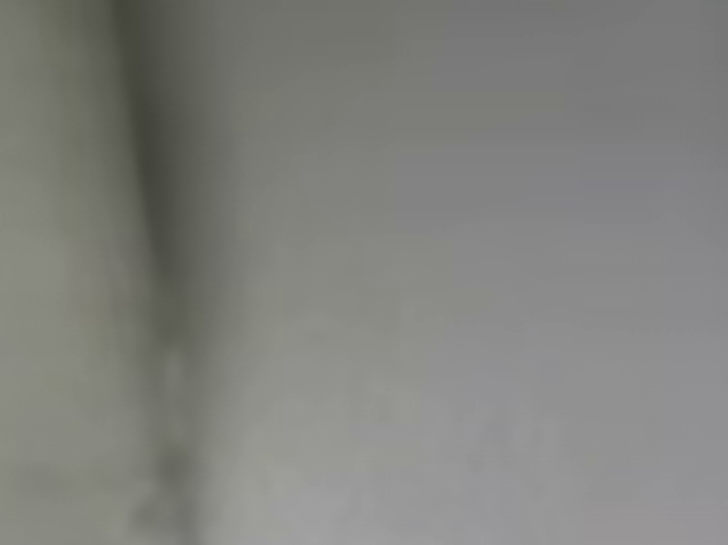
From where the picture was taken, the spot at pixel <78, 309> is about 10.5 cm away.
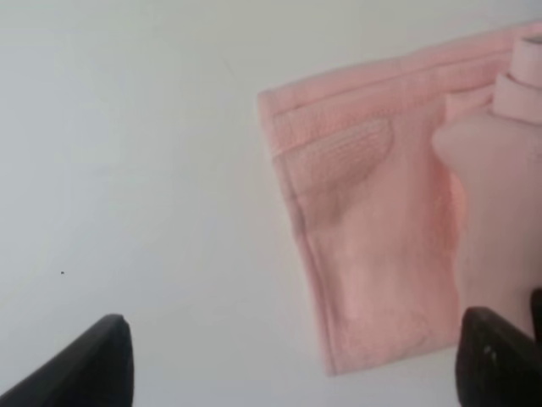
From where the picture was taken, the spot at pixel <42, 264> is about 23.2 cm away.
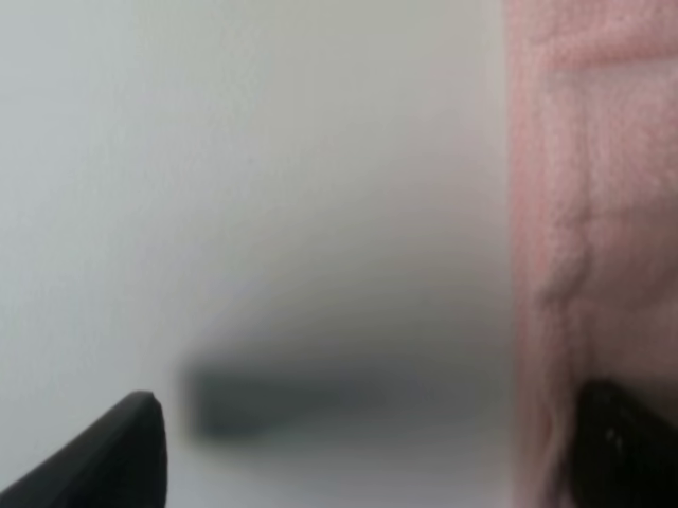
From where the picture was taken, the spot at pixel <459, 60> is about 9.9 cm away.
